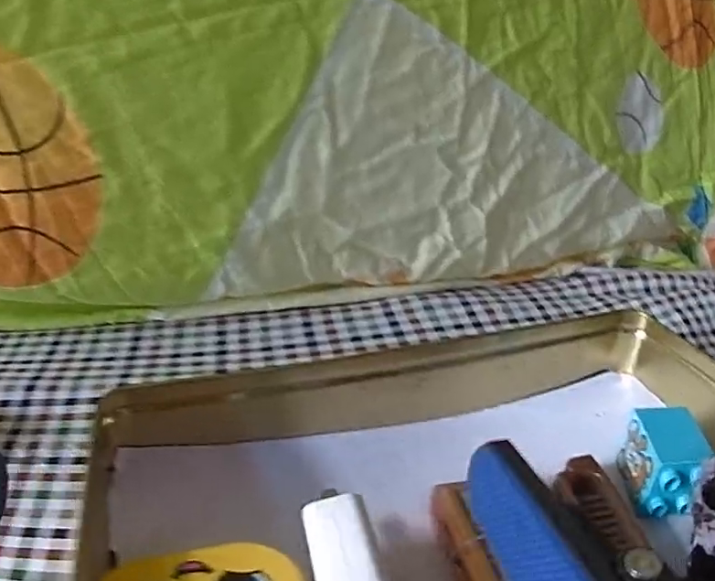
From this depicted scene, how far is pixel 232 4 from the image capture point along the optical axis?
0.281m

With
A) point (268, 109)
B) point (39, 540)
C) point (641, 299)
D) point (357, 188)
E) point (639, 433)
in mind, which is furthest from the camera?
point (641, 299)

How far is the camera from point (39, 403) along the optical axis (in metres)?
0.272

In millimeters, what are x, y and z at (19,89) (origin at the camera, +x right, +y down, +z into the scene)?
(-181, -113, 253)

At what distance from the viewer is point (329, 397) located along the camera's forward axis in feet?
0.818

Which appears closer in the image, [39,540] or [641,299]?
[39,540]

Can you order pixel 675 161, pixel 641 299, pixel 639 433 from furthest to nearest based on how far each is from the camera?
pixel 675 161 > pixel 641 299 > pixel 639 433

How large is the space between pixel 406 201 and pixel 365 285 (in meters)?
0.067

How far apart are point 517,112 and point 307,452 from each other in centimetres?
27.1

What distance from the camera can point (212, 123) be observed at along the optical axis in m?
0.303

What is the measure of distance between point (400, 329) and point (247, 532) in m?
0.193

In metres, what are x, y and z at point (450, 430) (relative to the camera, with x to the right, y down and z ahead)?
(0.047, 0.068, 0.268)

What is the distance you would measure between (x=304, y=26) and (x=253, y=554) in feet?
0.902

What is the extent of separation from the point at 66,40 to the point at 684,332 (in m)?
0.445

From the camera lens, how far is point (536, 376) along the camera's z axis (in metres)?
0.288

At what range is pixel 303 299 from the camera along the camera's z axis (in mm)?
383

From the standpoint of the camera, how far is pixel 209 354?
0.336 meters

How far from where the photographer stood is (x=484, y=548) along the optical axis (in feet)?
0.593

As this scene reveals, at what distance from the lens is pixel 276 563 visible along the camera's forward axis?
15.6 centimetres

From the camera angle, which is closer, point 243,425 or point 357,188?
point 243,425

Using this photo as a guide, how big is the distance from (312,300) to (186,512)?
0.664 feet

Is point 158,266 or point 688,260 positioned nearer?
point 158,266

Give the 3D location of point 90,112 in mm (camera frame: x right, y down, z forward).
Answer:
(-144, -101, 274)
